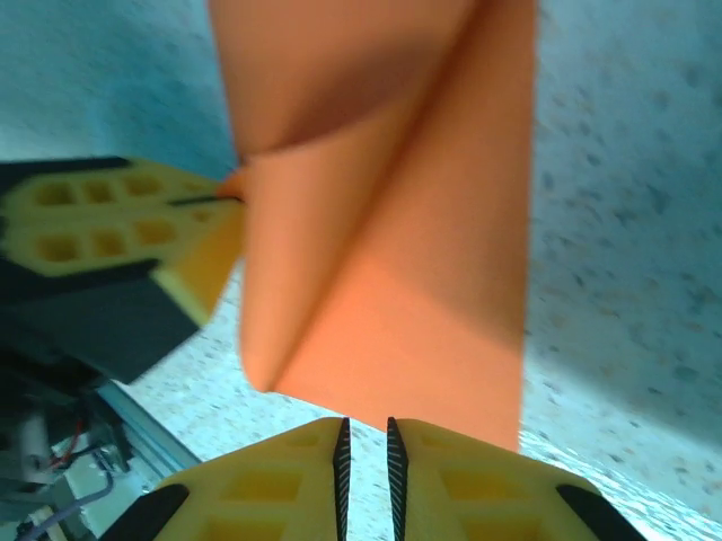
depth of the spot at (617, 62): 0.072 metres
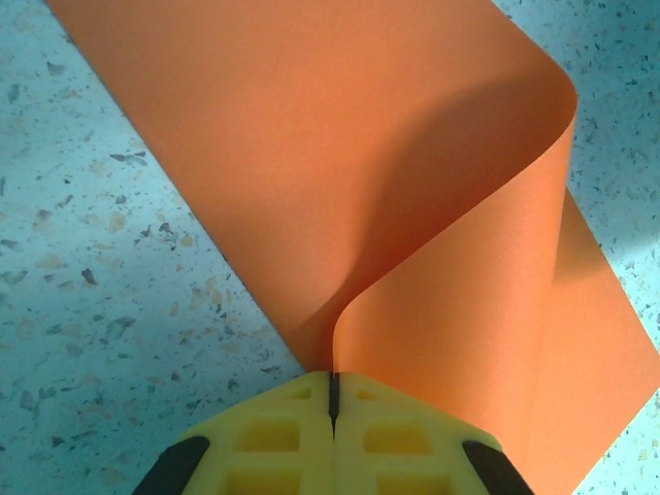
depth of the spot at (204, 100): 0.089 metres
